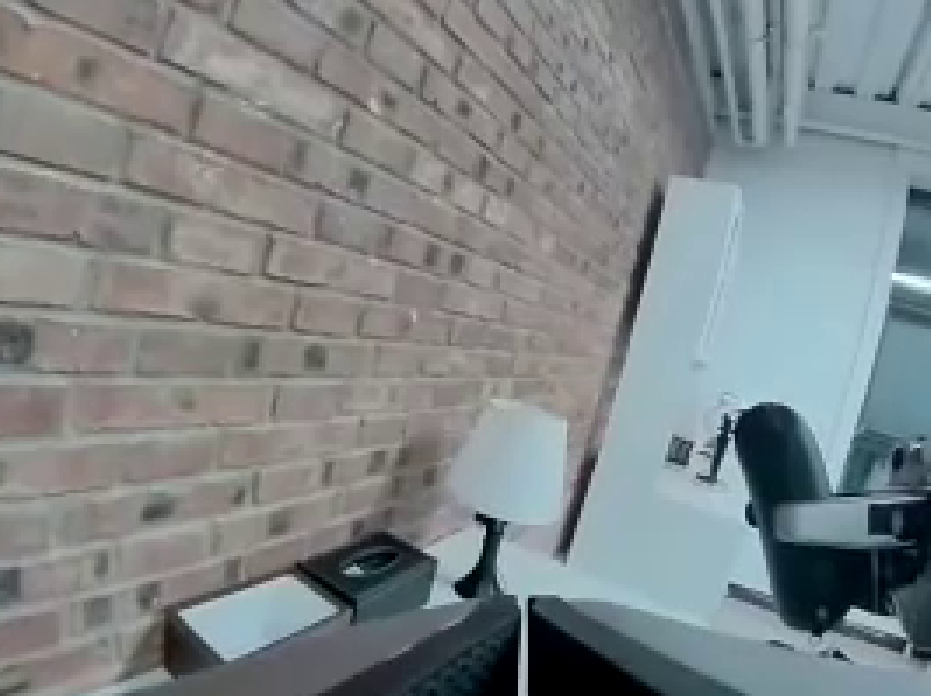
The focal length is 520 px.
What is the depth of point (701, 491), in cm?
202.4
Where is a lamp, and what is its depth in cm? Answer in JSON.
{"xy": [509, 470], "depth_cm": 86.0}
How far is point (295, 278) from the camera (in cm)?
61.6
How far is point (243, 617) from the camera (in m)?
0.56
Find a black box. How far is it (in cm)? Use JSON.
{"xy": [379, 575], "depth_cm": 74.2}
